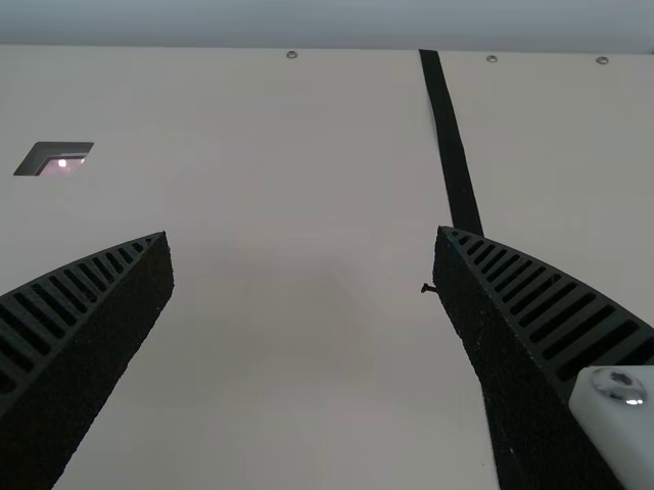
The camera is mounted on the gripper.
Which object lies further away from the lens, pixel (455, 48) or pixel (393, 97)?
pixel (455, 48)
Looking at this photo, what's the depth of pixel (438, 312)? Use mm. Leave out the unit.
292
How far does pixel (451, 40) lie from the point of view of this shot? Use mm. Leave out the unit.
560
Estimate how far from the lens pixel (617, 262) is. Use mm. Leave out the unit.
318
Quick check: how far is pixel (578, 270) from pixel (455, 48)? Use mm. Leave out the unit.
392
